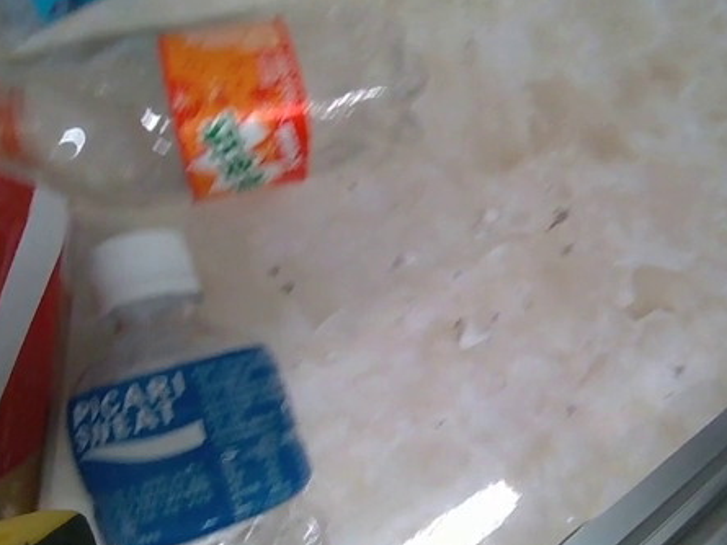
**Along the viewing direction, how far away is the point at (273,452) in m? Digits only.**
0.180

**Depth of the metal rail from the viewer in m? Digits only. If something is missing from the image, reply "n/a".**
0.309

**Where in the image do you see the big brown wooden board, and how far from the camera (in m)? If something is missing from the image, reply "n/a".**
n/a

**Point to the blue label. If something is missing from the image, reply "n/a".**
(188,452)

